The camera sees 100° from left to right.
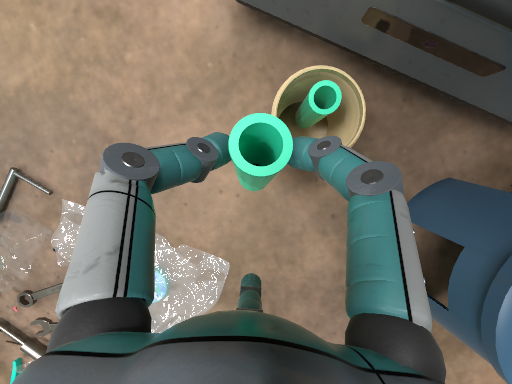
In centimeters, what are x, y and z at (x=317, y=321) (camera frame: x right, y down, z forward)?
(11.3, 23.7, 39.4)

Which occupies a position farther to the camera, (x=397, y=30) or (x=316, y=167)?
(x=397, y=30)

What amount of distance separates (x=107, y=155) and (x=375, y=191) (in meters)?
0.088

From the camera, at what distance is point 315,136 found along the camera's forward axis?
339mm

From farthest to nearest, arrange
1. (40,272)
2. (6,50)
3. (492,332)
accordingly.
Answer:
(40,272) > (6,50) > (492,332)

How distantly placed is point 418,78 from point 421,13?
10.4 centimetres

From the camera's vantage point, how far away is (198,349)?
2.6 centimetres

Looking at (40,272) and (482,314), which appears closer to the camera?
(482,314)

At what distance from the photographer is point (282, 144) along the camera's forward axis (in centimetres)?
11.5

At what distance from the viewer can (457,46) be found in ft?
0.648

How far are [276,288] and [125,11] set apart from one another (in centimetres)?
50.9

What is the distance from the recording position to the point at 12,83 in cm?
35.2

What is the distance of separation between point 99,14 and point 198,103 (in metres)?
0.197

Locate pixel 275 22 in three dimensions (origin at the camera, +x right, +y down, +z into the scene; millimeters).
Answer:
(29, -251, 319)

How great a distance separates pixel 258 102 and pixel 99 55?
261mm

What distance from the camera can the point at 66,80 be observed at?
1.139 ft

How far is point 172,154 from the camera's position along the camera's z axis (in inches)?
3.40

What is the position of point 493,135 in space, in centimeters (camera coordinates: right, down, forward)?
(36.3, -8.6, 32.8)

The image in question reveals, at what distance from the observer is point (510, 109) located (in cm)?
25.0

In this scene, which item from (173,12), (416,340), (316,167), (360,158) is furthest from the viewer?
(173,12)

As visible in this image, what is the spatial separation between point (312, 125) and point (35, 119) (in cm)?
45.4

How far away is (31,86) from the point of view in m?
0.351

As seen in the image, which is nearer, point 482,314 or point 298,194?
point 482,314
